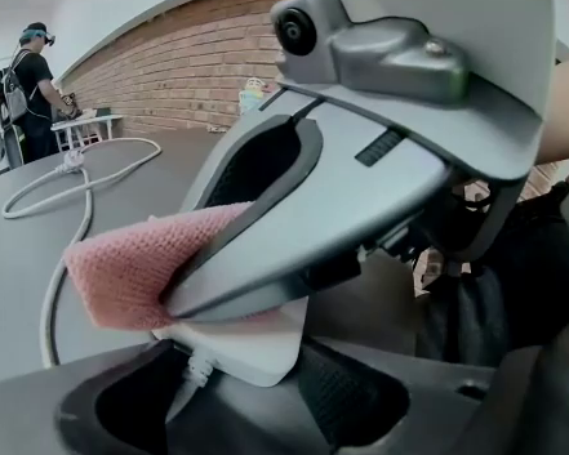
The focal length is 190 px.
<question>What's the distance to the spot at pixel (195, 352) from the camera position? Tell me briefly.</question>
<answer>Somewhere near 7.8 centimetres.</answer>
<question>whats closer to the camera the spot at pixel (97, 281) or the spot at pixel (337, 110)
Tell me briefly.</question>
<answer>The nearer one is the spot at pixel (97, 281).</answer>
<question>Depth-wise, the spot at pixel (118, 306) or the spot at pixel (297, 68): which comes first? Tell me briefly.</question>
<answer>The spot at pixel (118, 306).</answer>
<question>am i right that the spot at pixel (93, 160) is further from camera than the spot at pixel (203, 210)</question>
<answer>Yes</answer>
